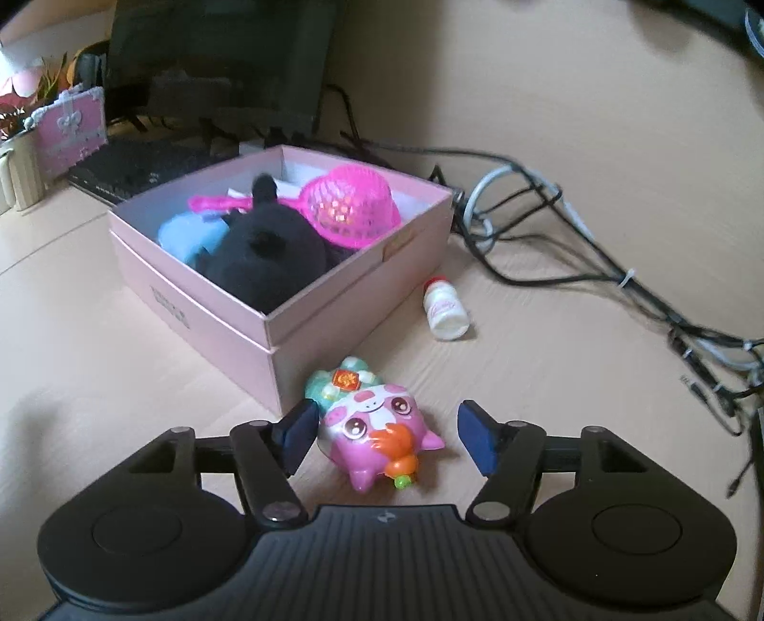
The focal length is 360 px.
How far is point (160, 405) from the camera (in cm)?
16.8
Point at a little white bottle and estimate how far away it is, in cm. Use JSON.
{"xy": [447, 315], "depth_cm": 22.1}
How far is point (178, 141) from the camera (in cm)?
47.8
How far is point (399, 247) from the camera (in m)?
0.213
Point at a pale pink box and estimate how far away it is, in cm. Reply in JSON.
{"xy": [269, 354], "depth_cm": 14.3}
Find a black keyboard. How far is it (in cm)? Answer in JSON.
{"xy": [123, 169], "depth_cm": 35.6}
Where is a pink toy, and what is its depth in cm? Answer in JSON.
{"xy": [375, 432], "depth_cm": 13.9}
